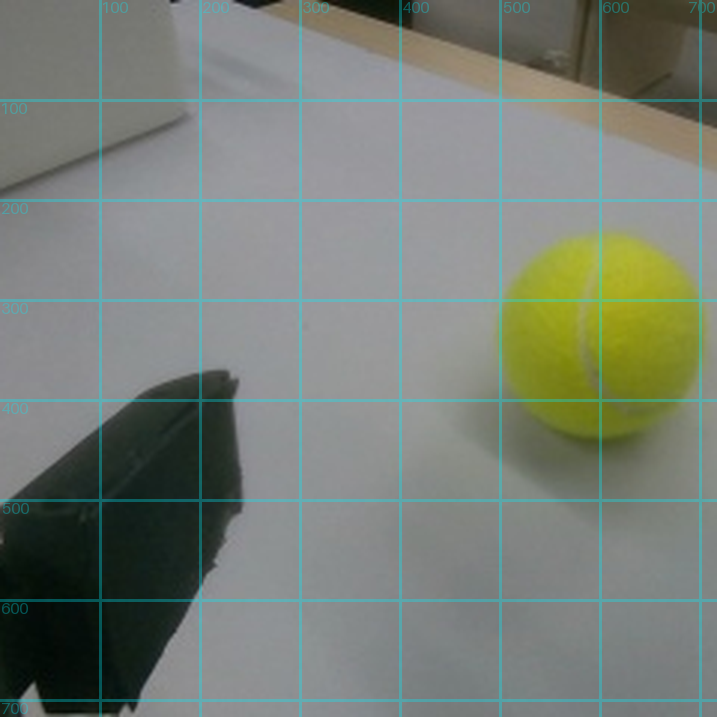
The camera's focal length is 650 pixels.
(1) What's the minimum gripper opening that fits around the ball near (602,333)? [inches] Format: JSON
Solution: {"value_in": 2.5}
